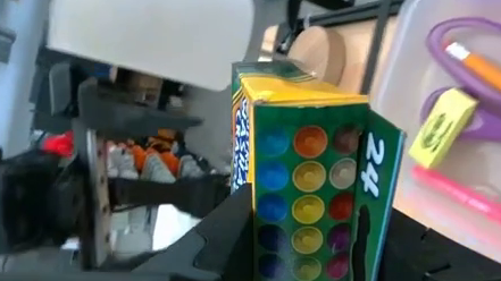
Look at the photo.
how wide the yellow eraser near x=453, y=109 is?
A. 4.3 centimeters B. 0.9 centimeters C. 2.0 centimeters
C. 2.0 centimeters
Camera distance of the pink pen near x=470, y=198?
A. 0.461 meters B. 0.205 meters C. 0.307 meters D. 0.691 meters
B. 0.205 meters
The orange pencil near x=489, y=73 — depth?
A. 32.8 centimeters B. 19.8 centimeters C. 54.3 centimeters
B. 19.8 centimeters
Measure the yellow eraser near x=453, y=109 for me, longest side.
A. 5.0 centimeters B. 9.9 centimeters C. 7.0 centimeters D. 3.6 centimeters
A. 5.0 centimeters
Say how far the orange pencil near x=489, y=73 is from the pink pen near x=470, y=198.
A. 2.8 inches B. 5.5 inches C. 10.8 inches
A. 2.8 inches
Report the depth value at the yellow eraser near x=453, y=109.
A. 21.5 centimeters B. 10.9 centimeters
A. 21.5 centimeters
